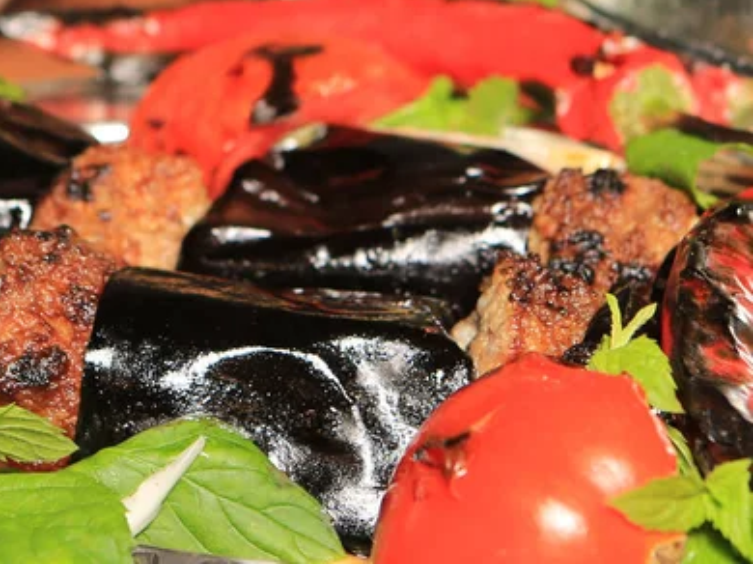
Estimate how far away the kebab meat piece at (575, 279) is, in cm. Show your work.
Endpoints: (614, 171), (479, 376)
Physical size ≈ 4.4 cm
Size in pixels = √((614 − 479)² + (376 − 171)²) = 245 px
Focal length ≈ 2530 px
Depth = focal length × physical size ÷ size in pixels = 2530 × 4.4 ÷ 245 = 45.4 cm
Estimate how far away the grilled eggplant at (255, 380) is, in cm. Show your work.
Endpoints: (106, 283), (438, 407)
Physical size ≈ 5.9 cm
Size in pixels = √((438 − 106)² + (407 − 283)²) = 354 px
Depth = focal length × physical size ÷ size in pixels = 2530 × 5.9 ÷ 354 = 42.2 cm
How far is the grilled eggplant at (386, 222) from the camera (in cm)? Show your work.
Endpoints: (220, 196), (527, 245)
Physical size ≈ 5.6 cm
Size in pixels = √((527 − 220)² + (245 − 196)²) = 311 px
Depth = focal length × physical size ÷ size in pixels = 2530 × 5.6 ÷ 311 = 45.6 cm
